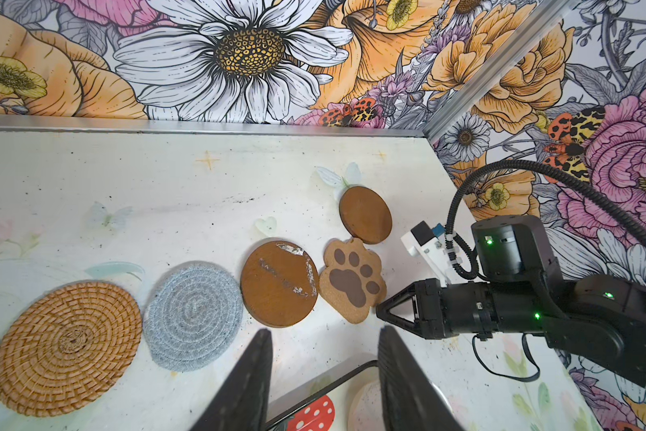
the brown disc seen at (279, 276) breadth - 10.5 centimeters
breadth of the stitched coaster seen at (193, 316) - 10.1 centimeters
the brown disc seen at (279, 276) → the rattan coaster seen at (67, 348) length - 21.7 centimeters
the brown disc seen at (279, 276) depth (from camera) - 37.4 centimeters
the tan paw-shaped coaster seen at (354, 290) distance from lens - 41.9 centimeters
